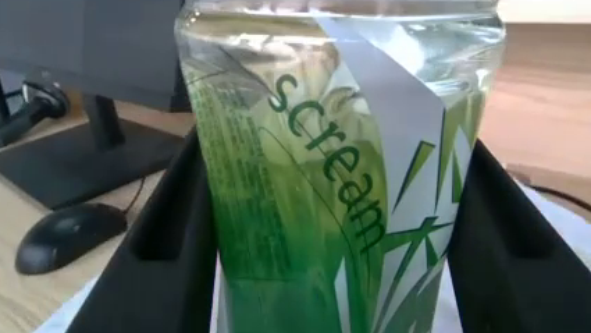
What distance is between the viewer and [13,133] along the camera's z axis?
2.210ft

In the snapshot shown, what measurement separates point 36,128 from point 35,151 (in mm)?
125

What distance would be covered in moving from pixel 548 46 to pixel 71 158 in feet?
1.853

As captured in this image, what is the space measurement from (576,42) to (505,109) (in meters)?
0.088

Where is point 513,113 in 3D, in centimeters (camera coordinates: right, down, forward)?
(22.3, -5.4, 45.8)

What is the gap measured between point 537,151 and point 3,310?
0.506 m

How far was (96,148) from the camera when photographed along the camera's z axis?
23.58 inches

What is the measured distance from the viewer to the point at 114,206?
0.451 metres

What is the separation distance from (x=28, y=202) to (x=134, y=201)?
0.442 feet

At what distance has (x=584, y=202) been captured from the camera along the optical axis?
411mm

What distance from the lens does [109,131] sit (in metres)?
0.579

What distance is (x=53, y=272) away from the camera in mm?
400

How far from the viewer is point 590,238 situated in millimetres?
250

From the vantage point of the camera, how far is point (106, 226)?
42.8cm

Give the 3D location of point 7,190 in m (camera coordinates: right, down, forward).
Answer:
(-0.355, 0.029, 0.556)

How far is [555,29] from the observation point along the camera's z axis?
414 mm

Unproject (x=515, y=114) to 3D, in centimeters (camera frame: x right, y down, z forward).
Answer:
(22.4, -5.3, 45.8)
